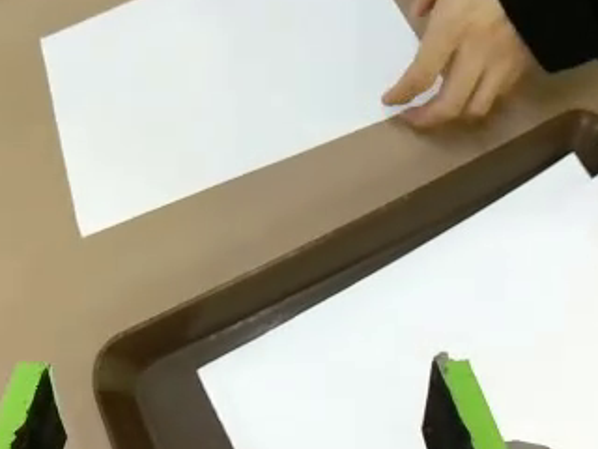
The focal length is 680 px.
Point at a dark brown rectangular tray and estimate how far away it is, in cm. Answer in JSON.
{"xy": [167, 433], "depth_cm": 40.6}
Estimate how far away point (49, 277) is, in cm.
48.1
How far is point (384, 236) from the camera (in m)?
0.429
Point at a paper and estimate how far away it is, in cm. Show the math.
Position in the image: (266, 57)
Endpoints: (60, 137), (394, 7)
Apparent size = sqrt((394 - 60)**2 + (137 - 7)**2) = 358 px
Real size ~ 29.1 cm
Depth = focal length * real size / apparent size = 680 * 29.1 / 358 = 55.3 cm
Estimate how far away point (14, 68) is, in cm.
58.4
